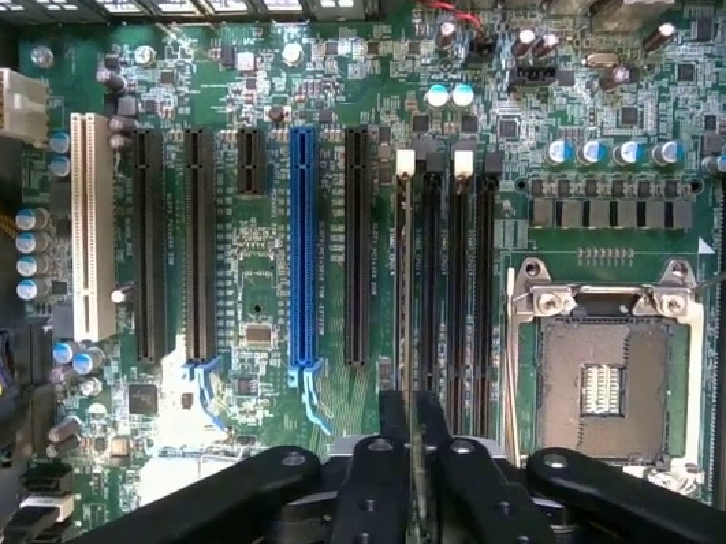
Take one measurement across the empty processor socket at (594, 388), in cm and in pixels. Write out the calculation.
True span: about 4.9 cm
Endpoints: (540, 387), (667, 391)
Span in the image = sqrt((667 - 540)^2 + (391 - 387)^2) = 127 px
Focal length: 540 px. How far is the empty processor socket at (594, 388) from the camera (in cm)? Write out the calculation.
Distance from the camera = focal length * true span / span in the image = 540 * 4.9 / 127 = 20.8 cm
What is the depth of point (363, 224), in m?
0.206
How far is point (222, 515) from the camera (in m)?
0.086
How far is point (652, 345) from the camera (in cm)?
20.6
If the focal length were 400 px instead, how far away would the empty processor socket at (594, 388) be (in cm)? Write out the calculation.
Distance from the camera = focal length * true span / span in the image = 400 * 4.9 / 127 = 15.4 cm
